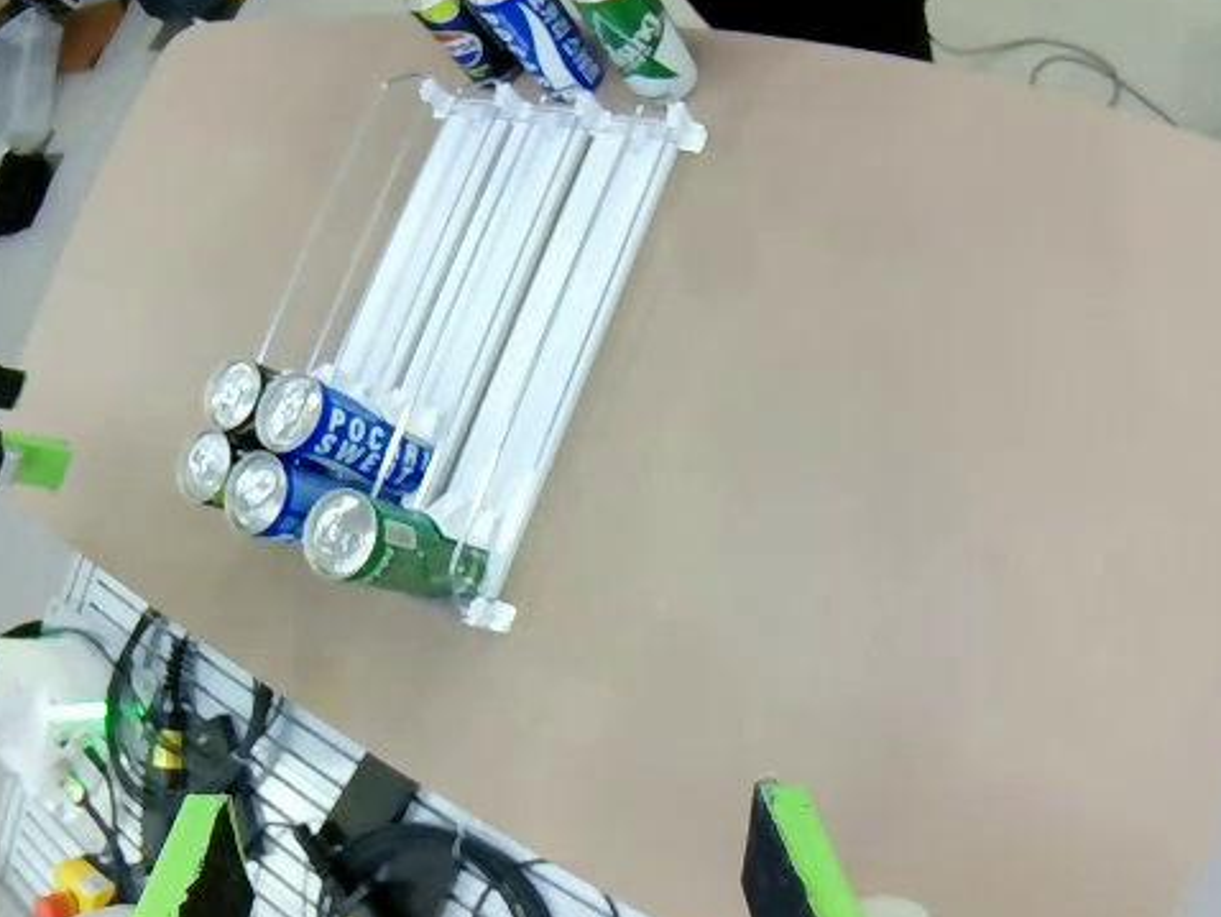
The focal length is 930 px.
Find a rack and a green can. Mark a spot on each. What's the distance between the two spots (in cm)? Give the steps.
Rack: pixel (471, 338), depth: about 66.8 cm
Green can: pixel (356, 537), depth: about 51.3 cm
Difference in the image plane: about 15.2 cm
Depth difference = 66.8 - 51.3 = 15.5 cm
Distance = sqrt(difference in the image plane^2 + depth difference^2) = sqrt(15.2^2 + 15.5^2) = 21.7 cm
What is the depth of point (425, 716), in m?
0.637
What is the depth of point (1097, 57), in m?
1.289
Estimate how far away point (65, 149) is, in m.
2.714
